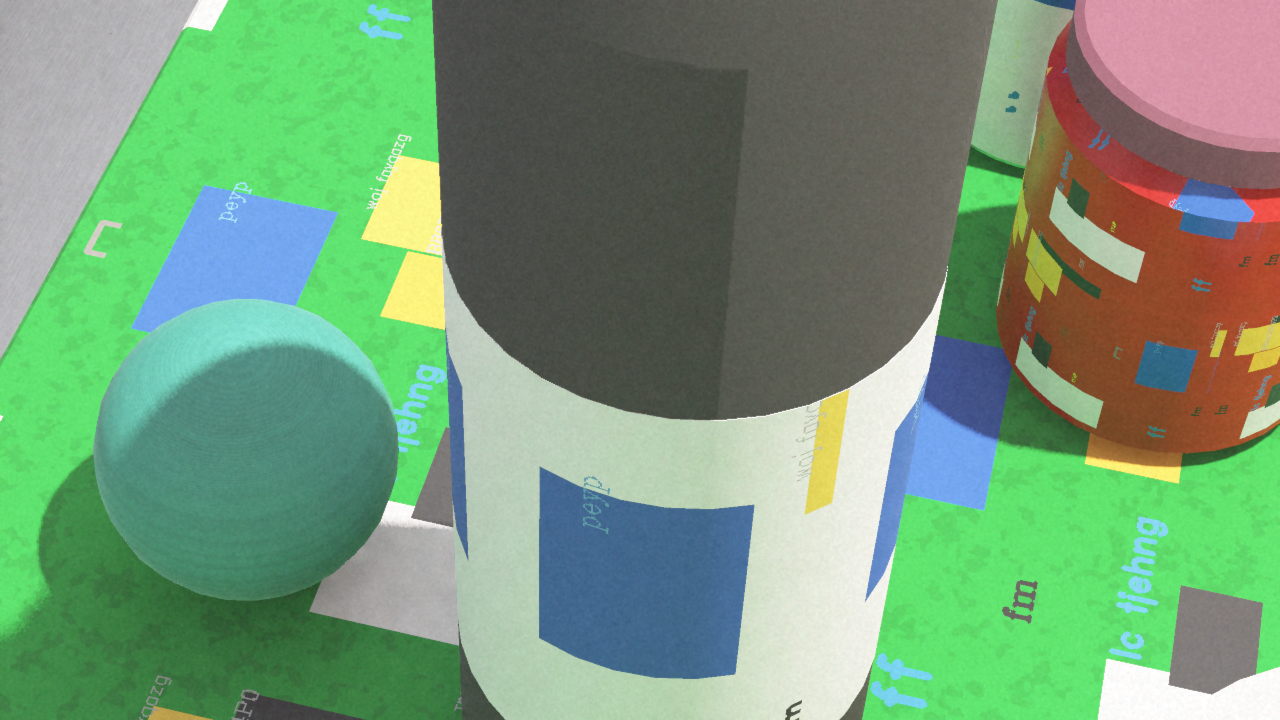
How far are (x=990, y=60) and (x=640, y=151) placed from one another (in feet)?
0.97

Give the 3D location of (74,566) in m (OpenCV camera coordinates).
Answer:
(-0.130, 0.047, 0.563)

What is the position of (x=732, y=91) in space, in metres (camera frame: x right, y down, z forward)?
(0.013, -0.037, 0.342)

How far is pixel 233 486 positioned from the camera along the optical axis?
0.51 meters

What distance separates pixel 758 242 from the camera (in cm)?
36.6

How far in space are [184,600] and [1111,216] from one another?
0.739ft

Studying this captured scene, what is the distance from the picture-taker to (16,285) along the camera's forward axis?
1.47m

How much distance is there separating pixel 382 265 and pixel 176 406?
12.2 cm

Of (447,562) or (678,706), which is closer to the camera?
(678,706)

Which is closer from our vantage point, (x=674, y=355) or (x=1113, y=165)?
(x=674, y=355)

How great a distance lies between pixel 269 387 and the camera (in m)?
0.52

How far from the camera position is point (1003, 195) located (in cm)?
65.0

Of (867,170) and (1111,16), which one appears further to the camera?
(1111,16)

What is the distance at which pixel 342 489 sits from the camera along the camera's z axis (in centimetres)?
52.2

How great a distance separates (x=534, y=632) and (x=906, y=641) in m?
0.13

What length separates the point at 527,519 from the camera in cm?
43.4

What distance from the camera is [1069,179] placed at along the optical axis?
21.53 inches

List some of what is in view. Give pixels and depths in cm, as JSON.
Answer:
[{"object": "ball", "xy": [246, 449], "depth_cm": 51.1}]
